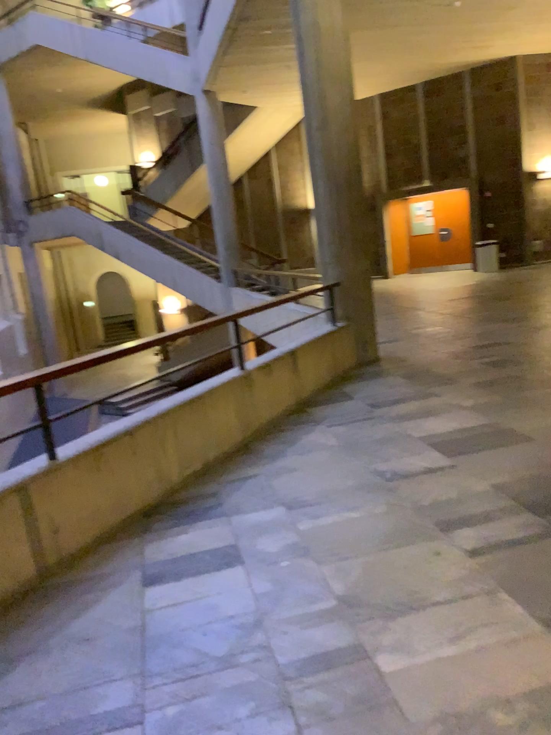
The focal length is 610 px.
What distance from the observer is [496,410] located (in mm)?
4285

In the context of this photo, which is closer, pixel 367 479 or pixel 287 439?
pixel 367 479

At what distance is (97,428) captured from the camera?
335 cm

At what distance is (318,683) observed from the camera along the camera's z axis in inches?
76.3

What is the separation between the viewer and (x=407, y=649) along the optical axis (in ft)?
6.69

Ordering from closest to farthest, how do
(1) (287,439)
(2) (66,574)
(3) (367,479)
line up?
(2) (66,574), (3) (367,479), (1) (287,439)

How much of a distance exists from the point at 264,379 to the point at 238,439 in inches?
24.3

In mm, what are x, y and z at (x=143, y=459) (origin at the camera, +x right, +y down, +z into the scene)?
(-763, 583, 3559)

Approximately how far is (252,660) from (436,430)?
7.74ft

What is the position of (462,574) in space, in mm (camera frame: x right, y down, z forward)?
(746, 852, 2422)

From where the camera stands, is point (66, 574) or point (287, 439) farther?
point (287, 439)

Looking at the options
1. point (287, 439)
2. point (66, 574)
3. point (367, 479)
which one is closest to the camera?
point (66, 574)

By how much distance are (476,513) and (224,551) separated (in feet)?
3.95

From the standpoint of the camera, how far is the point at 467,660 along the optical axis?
76.7 inches

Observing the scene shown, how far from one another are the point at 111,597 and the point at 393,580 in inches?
46.3

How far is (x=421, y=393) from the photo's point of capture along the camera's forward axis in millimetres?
4863

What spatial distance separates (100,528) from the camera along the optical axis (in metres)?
3.21

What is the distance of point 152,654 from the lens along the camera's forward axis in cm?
218

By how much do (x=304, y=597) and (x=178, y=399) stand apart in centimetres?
180

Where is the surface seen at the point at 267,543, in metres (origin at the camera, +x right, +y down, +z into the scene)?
(-0.03, 0.86, 2.87)

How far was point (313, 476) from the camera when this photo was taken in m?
3.57

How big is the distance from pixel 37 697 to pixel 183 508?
1.39 metres
